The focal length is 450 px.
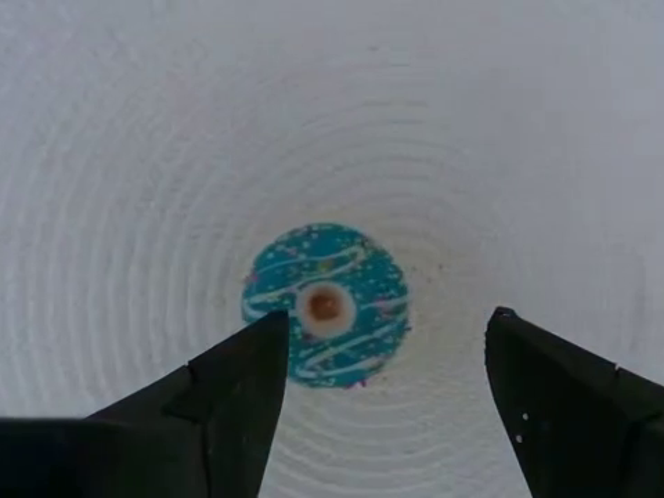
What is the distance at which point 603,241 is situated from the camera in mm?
146

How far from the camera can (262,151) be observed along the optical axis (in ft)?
0.440

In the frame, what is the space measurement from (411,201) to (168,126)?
0.247ft

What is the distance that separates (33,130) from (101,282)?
4.6 centimetres

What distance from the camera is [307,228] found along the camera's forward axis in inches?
4.68

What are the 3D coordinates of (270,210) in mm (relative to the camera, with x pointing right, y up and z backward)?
(-18, 11, -135)

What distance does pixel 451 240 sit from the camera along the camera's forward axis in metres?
0.141

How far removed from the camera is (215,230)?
134mm

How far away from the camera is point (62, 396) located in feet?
0.433

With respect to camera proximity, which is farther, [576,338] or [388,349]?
[576,338]

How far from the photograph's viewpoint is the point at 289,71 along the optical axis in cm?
13.4

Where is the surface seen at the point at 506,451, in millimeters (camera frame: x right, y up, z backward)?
(59, -68, -146)

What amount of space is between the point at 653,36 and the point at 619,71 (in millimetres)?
17

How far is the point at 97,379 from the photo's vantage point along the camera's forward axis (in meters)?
0.133

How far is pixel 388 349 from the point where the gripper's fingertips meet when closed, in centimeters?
1.2

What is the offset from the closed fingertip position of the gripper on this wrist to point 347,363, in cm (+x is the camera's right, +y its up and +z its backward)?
(-1.0, -1.0, -1.0)

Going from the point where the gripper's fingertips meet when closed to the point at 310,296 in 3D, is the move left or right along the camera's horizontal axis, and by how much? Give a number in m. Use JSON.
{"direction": "left", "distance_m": 0.020}

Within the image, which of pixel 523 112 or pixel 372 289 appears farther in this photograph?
pixel 523 112

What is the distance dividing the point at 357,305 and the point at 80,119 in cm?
9.4

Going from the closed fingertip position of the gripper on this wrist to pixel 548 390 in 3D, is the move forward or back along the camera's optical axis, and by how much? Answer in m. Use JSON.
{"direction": "back", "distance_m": 0.033}

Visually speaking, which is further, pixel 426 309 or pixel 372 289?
pixel 426 309

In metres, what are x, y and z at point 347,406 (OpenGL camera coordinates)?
(0.005, -0.049, -0.140)

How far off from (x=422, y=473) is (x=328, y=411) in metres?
0.038

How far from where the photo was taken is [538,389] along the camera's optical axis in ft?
0.260

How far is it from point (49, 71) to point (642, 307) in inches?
7.85
